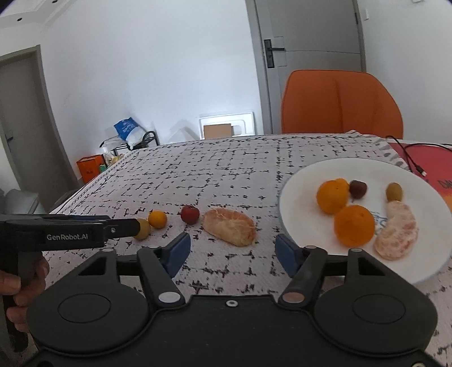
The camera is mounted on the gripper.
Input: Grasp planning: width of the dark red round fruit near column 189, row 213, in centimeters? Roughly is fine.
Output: Probably around 2 centimeters.
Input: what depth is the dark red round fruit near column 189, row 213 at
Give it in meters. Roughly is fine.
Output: About 0.25 meters from the camera.
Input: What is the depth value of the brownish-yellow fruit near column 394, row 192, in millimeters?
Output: Its depth is about 207 millimeters.
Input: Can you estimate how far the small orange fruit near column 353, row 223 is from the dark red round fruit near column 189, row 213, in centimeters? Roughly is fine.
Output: ~18 centimeters
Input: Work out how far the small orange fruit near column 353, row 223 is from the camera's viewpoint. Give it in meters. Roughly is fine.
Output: Its depth is about 0.17 meters.
